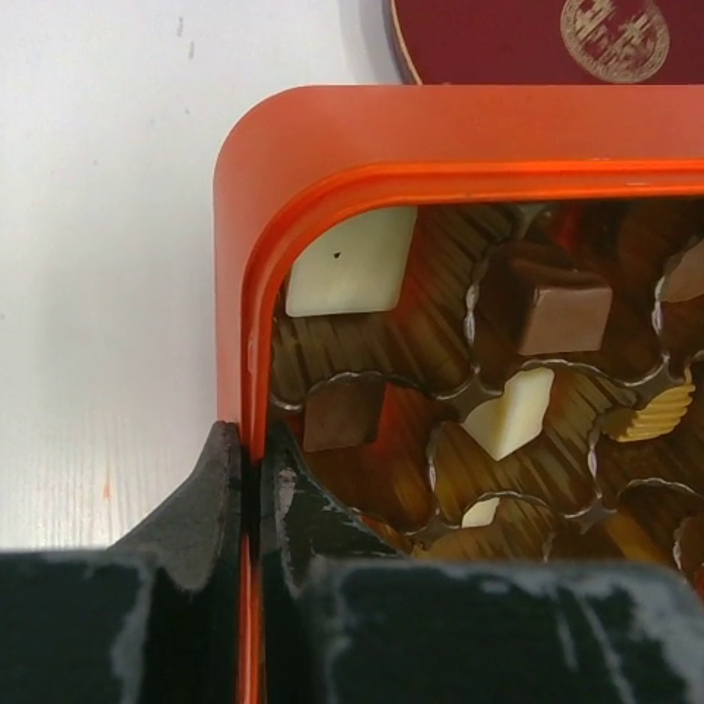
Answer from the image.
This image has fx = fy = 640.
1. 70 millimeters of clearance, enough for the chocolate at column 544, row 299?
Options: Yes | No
Yes
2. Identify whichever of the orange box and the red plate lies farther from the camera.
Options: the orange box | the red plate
the red plate
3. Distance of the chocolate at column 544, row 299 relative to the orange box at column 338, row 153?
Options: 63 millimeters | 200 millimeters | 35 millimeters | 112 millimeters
63 millimeters
